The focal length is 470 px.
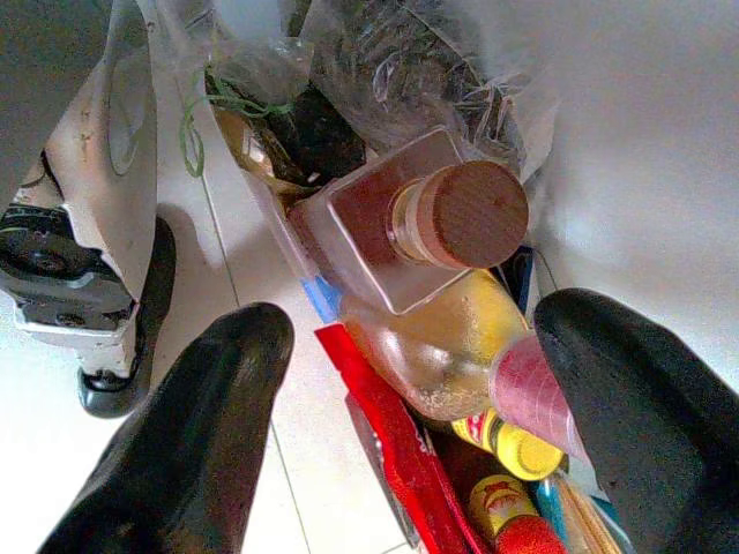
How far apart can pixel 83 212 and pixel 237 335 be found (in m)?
0.177

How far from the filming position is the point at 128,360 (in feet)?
1.653

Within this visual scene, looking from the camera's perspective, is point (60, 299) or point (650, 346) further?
point (60, 299)

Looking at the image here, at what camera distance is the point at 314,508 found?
0.576m

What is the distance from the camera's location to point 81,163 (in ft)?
0.648

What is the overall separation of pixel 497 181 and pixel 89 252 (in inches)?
8.46

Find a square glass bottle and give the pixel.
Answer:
(397,230)

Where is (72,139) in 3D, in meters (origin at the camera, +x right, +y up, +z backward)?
(-0.122, 0.054, -0.190)

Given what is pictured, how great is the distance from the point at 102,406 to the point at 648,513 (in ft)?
1.949

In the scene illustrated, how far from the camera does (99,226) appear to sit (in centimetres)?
22.2

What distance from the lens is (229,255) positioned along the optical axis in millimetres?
572

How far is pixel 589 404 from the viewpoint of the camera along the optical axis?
85mm

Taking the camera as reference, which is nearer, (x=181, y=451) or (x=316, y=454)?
(x=181, y=451)

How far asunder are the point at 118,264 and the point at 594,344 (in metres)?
0.238

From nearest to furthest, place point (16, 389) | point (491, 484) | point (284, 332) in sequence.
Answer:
point (284, 332) < point (491, 484) < point (16, 389)

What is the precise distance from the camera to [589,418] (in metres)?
0.086

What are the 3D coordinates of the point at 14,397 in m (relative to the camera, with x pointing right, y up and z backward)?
(-0.390, -0.139, -0.511)

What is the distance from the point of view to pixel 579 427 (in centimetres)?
9.2
